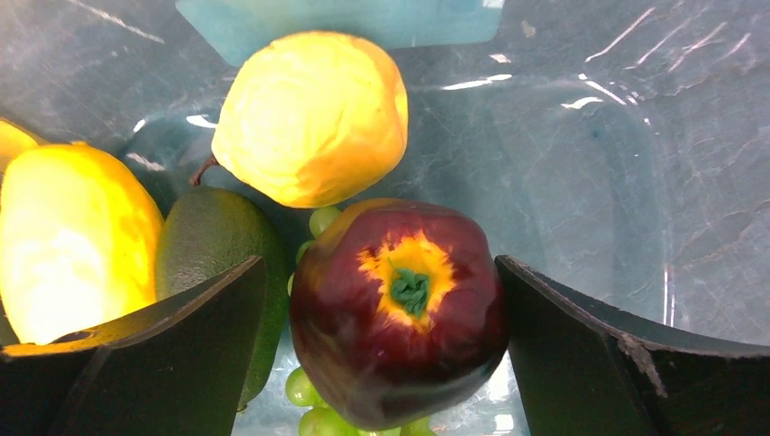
Input: Relative to where the long yellow fruit at pixel column 77, row 236 is in the frame, is the lemon up or down?
Options: down | up
Output: up
Input: Would the lemon be narrow enough to fit between fingers spread 100 mm apart?
Options: Yes | No
Output: Yes
Input: If the dark green fruit at pixel column 213, row 245 were pushed to the dark maroon fruit at pixel column 399, row 309, would it move closer to the viewer or farther from the viewer?
Options: closer | farther
Output: closer
Input: The long yellow fruit at pixel column 77, row 236 stays put; to reach it, must the dark maroon fruit at pixel column 399, row 309 move farther from the camera or closer to it?
Options: farther | closer
Output: farther
Input: To get to the lemon, what vertical direction in the photo does the dark green fruit at pixel column 213, row 245 need to move in?
Options: up | down
Output: up
Input: To end up at the dark green fruit at pixel column 213, row 245, should the dark maroon fruit at pixel column 399, row 309 be nudged left or right?
Options: left | right
Output: left
Input: i want the dark maroon fruit at pixel column 399, row 309 where the lemon at pixel column 313, row 118 is. how far left/right, up/down and forward/back in camera terms?
Options: right: 29 mm, up: 59 mm, forward: 41 mm | left: 29 mm, up: 59 mm, forward: 41 mm | right: 29 mm, down: 59 mm, forward: 41 mm | left: 29 mm, down: 59 mm, forward: 41 mm
Output: left: 29 mm, up: 59 mm, forward: 41 mm
Input: To get to the long yellow fruit at pixel column 77, row 236, must the lemon move right or left in the picture?
Options: left | right
Output: left
